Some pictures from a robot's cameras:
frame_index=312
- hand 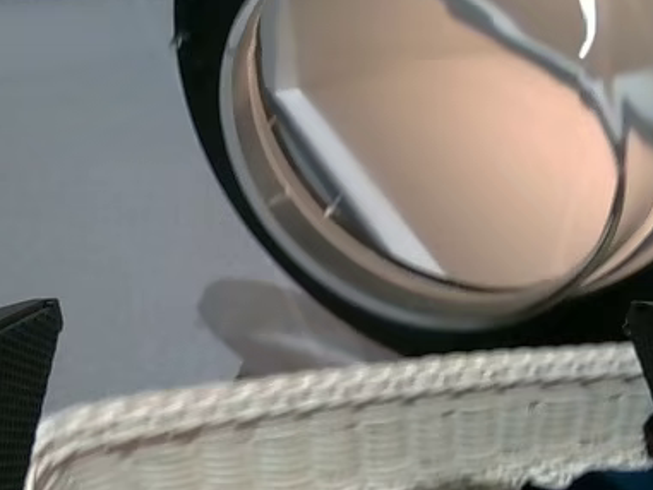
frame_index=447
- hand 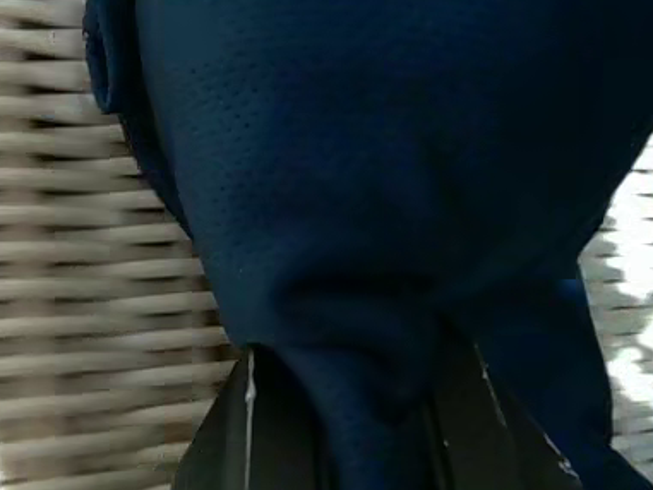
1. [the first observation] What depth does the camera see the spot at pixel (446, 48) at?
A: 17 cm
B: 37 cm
B: 37 cm
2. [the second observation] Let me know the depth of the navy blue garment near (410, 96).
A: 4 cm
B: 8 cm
B: 8 cm
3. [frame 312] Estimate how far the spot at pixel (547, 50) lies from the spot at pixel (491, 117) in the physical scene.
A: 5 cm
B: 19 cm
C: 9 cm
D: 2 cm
A: 5 cm
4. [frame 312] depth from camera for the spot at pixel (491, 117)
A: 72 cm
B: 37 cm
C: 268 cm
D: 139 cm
B: 37 cm
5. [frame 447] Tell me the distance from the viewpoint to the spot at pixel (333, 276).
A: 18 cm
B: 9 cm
B: 9 cm
